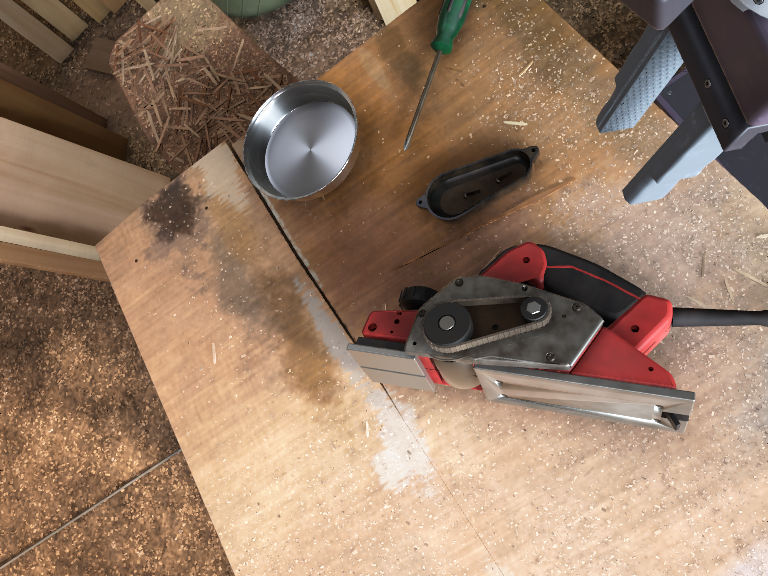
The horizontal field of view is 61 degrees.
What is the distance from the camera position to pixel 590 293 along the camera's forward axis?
587 millimetres

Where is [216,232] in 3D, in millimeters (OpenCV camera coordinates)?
(-210, -69, 813)

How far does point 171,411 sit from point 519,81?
1.816ft

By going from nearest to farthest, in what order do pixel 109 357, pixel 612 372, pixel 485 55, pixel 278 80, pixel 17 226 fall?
1. pixel 612 372
2. pixel 485 55
3. pixel 278 80
4. pixel 17 226
5. pixel 109 357

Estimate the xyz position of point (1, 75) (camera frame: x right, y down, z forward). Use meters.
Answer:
(-1.017, -0.565, 1.727)

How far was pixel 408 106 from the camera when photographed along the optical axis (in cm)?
75.9

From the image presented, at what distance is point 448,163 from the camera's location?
725 mm

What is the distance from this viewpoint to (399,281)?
0.712 metres

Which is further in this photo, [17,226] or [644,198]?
[17,226]

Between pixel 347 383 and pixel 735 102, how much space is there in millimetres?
502

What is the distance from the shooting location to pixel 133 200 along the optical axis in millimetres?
1776

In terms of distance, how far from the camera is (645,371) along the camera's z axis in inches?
20.27

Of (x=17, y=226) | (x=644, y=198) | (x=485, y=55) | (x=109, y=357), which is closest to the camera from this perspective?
(x=644, y=198)

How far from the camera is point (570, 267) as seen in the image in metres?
0.605

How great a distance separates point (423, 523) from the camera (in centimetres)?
64.2

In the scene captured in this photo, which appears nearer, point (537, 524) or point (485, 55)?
point (537, 524)

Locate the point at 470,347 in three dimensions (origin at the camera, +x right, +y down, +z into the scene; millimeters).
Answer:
(74, 51, 555)

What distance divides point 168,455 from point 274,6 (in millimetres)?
1280

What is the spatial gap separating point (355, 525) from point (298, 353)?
0.195 m

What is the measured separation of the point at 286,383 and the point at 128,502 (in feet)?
3.890

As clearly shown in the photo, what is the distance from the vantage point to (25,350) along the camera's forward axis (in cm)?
192.3

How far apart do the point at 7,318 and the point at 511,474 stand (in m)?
1.861

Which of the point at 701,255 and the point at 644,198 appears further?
the point at 701,255
